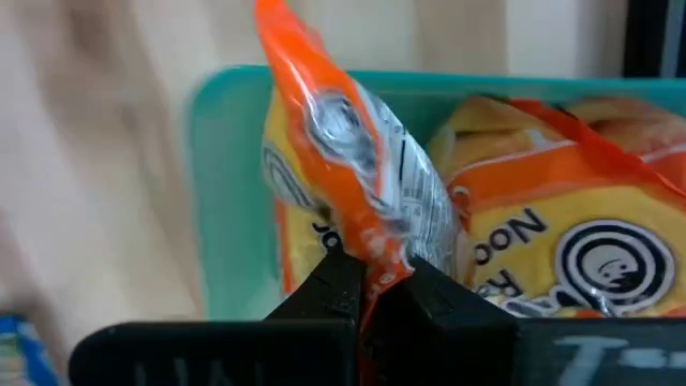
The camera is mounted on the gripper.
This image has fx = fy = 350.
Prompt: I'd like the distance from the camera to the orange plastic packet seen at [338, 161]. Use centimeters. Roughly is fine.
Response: Close to 8 centimeters.

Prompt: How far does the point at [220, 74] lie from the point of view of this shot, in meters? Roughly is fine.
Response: I'd say 0.16 meters.

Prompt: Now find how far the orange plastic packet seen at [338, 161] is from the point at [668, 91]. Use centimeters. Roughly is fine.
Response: approx 16 centimeters

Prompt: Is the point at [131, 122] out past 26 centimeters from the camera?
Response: nope

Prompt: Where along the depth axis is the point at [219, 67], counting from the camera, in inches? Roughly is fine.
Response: The camera is 6 inches from the point at [219, 67].

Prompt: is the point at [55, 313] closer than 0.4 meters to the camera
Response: yep

